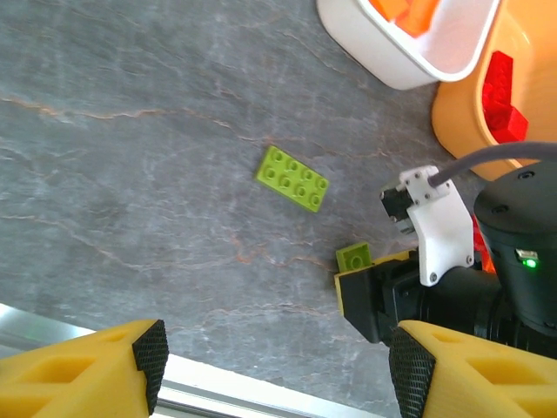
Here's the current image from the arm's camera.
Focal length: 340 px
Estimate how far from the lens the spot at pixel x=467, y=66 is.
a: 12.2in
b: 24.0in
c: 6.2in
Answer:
a
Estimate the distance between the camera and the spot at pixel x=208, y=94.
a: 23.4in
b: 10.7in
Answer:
b
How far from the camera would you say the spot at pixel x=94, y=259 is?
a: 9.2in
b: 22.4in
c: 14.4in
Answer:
a
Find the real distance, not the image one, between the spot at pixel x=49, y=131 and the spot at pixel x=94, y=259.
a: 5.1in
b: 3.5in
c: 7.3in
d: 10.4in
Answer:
b
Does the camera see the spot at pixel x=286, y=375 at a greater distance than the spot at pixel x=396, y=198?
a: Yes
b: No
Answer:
a
